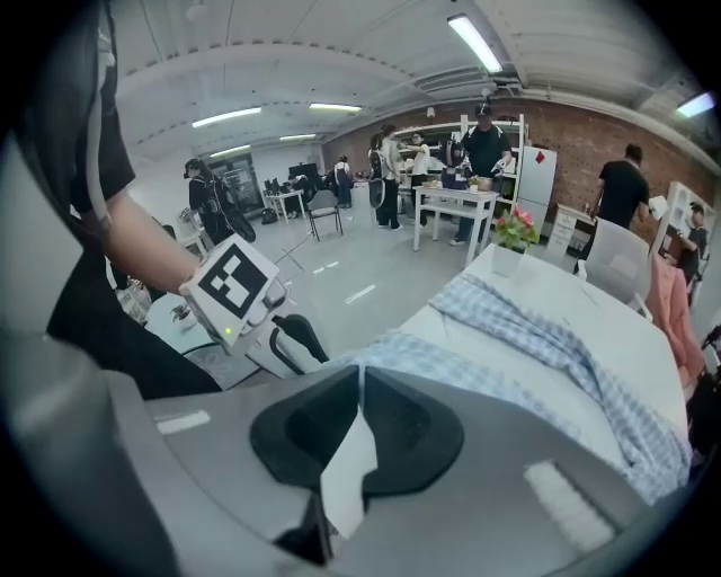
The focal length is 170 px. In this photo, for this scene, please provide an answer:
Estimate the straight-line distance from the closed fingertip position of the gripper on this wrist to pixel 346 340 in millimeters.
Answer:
1101

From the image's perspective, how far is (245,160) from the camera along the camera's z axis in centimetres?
442.1

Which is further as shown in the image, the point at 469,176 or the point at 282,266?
the point at 282,266

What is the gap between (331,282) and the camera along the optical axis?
174.4 centimetres

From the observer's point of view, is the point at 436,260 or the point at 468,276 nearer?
the point at 468,276

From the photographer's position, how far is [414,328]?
25.4cm

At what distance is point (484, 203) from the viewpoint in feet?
5.21

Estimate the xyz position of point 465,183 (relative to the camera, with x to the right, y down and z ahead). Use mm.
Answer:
(969, -964, 1349)

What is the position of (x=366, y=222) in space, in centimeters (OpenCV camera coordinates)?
(3.6, -125.7, 338.5)

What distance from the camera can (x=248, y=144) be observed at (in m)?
3.77

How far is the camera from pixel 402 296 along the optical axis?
1.45m

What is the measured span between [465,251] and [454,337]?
2221 millimetres

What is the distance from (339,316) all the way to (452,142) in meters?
1.84

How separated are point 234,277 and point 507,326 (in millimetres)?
365

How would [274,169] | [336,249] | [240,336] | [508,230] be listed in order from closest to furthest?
[240,336] < [508,230] < [336,249] < [274,169]

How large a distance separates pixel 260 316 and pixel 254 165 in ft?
23.83

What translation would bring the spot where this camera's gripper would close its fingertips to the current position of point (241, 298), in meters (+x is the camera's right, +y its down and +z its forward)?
(-0.108, -0.039, 0.030)

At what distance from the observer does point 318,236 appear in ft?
9.15

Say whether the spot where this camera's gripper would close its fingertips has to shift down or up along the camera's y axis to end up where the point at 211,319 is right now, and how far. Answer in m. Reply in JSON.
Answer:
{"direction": "up", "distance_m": 0.023}

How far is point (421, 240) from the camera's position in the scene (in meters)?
2.42

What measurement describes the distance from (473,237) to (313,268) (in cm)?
179.3

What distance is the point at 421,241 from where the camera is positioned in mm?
2376

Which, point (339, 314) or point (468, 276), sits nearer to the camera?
point (468, 276)

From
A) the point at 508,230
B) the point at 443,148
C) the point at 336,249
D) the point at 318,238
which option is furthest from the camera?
the point at 318,238

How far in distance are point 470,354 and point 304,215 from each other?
4.85 meters

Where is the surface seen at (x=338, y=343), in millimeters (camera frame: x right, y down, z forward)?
(-184, 416, 1132)

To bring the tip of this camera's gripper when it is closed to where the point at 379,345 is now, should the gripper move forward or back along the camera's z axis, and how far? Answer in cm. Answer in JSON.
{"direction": "forward", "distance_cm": 12.3}
